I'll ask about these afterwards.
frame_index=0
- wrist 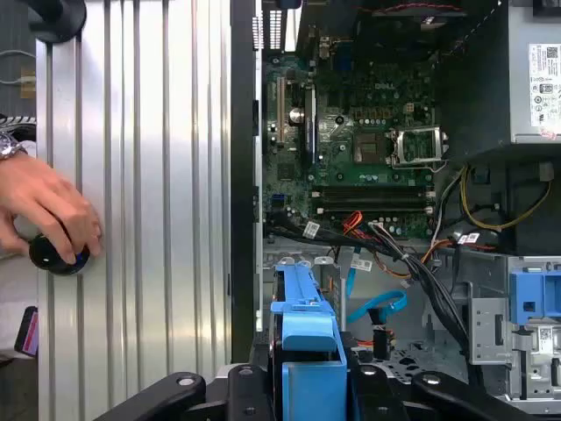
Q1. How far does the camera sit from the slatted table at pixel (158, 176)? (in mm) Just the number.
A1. 476

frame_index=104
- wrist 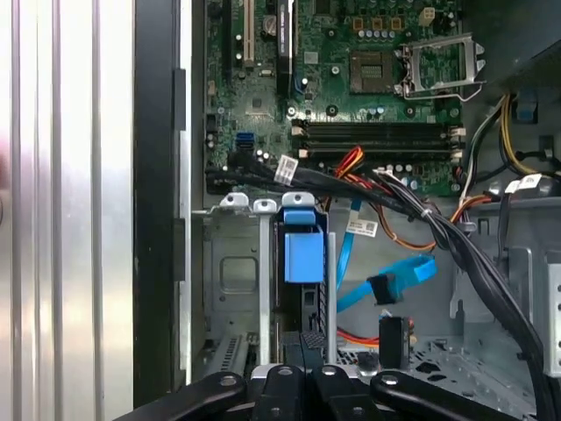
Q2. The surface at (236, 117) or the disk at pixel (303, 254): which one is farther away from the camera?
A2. surface at (236, 117)

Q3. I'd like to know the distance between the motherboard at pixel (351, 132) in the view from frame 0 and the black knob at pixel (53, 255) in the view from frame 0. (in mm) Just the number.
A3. 405

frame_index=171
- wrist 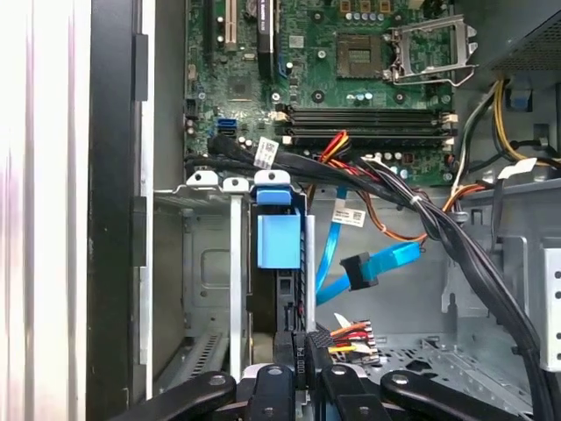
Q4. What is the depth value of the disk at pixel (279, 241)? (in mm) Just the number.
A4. 172

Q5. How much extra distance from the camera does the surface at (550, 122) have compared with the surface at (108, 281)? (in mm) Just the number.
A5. 181

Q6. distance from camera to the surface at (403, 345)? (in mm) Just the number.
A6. 324

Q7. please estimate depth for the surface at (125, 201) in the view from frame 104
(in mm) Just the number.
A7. 346

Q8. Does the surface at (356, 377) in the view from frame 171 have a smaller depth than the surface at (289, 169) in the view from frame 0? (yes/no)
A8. yes

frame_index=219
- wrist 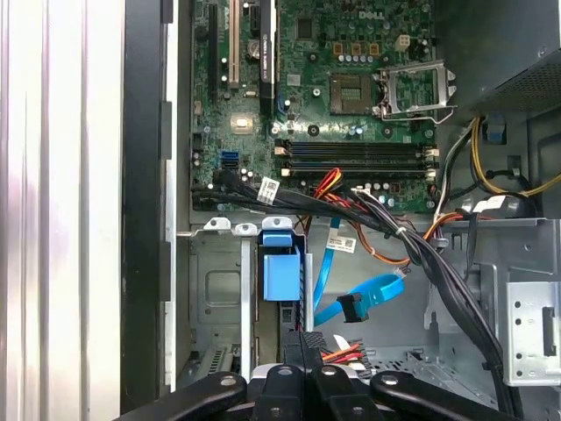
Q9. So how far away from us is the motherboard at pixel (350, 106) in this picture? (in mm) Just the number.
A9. 349

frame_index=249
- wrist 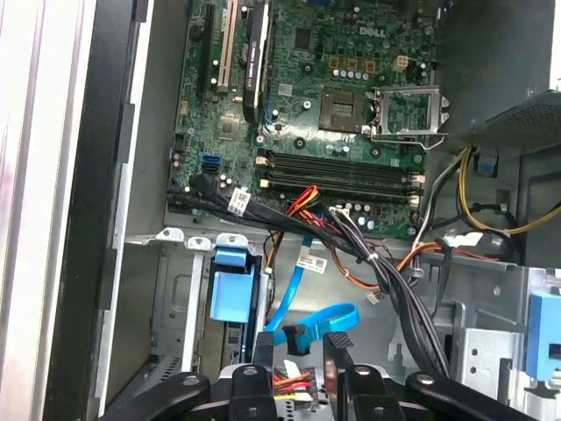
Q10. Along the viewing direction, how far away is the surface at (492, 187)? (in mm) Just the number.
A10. 358

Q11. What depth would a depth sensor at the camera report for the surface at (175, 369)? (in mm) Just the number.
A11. 291

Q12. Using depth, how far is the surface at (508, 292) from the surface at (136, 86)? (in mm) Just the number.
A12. 248

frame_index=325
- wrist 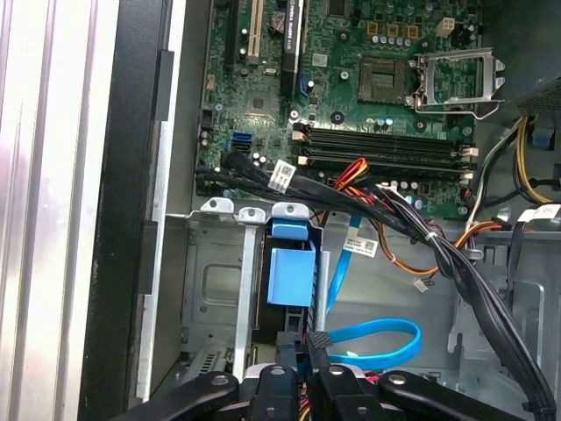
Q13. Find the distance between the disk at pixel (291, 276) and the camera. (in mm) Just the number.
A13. 163

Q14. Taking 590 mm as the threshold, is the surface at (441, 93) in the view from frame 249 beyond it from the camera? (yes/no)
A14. no

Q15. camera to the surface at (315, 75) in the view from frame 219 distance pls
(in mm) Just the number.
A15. 352

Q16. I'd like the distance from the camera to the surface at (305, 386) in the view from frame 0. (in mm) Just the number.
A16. 110

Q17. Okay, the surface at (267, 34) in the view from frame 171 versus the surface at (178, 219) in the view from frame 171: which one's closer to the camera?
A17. surface at (267, 34) in the view from frame 171

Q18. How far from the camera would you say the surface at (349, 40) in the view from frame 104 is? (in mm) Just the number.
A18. 335

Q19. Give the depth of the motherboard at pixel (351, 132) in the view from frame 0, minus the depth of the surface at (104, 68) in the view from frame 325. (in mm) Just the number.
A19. 137

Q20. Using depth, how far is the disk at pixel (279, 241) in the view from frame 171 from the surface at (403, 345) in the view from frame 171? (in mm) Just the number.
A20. 221

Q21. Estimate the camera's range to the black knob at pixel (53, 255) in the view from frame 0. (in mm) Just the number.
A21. 419

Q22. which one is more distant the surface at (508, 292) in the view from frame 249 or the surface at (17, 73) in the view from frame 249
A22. surface at (17, 73) in the view from frame 249

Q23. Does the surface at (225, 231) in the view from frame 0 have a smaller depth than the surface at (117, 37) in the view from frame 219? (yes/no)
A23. no

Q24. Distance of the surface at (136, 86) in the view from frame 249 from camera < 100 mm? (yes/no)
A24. no

